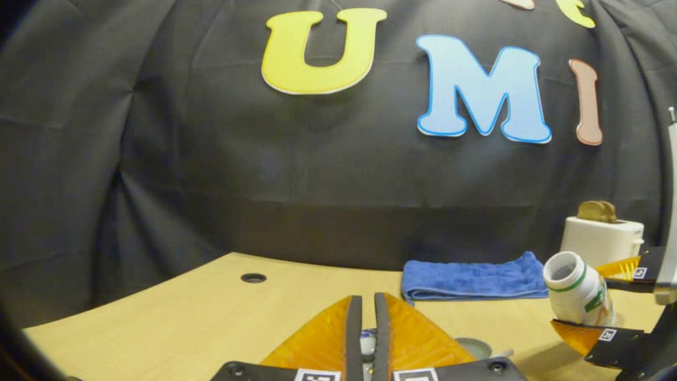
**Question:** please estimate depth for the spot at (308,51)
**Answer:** About 62.7 cm

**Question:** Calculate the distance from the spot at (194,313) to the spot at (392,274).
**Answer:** About 47.6 cm

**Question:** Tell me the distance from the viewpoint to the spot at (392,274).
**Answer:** About 64.1 cm

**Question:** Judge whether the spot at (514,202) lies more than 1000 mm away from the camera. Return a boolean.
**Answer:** False

